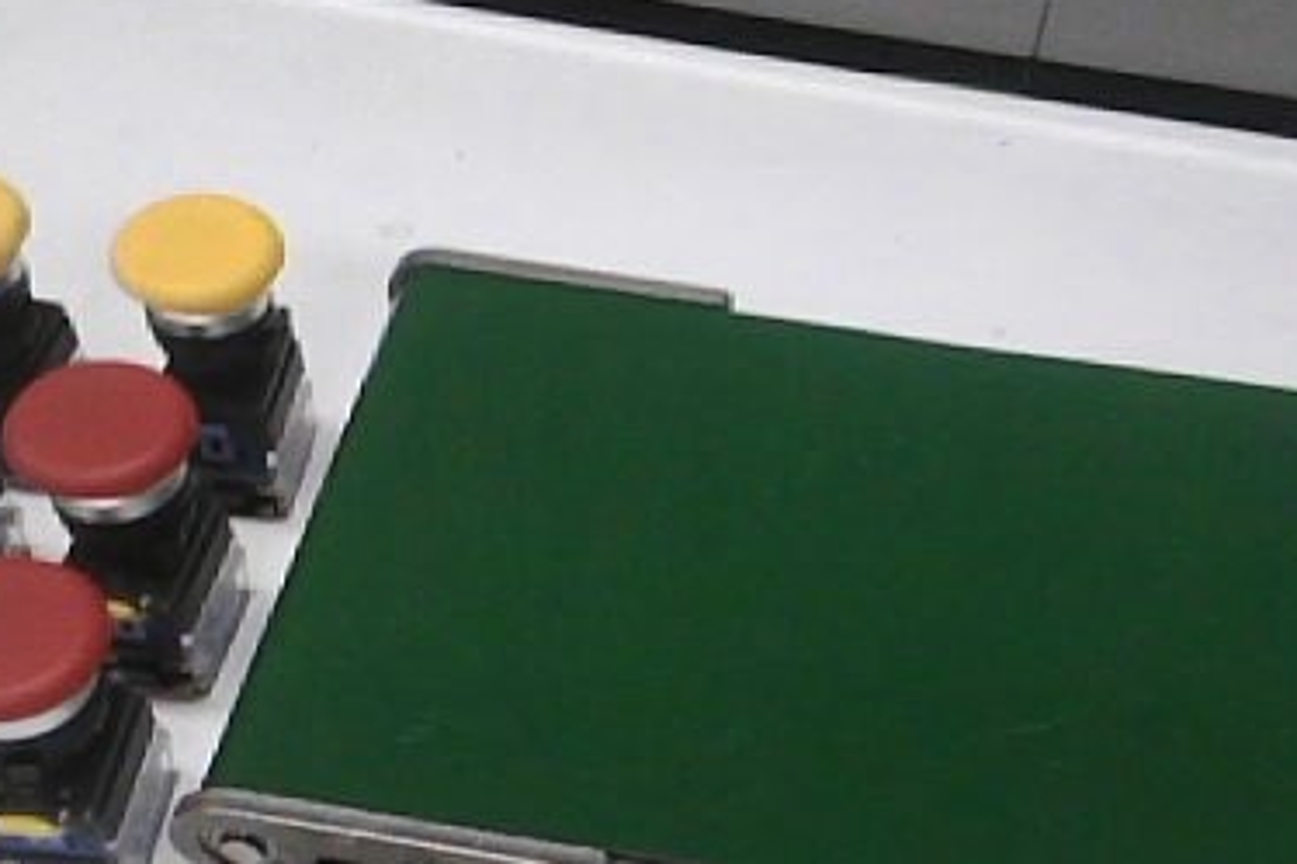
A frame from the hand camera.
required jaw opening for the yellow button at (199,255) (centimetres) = 3.8
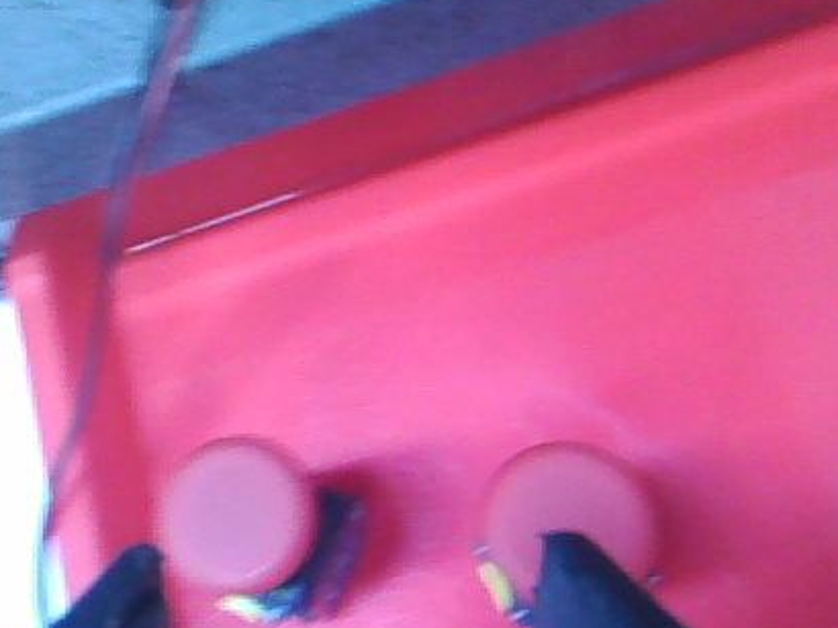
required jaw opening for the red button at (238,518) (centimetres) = 3.7
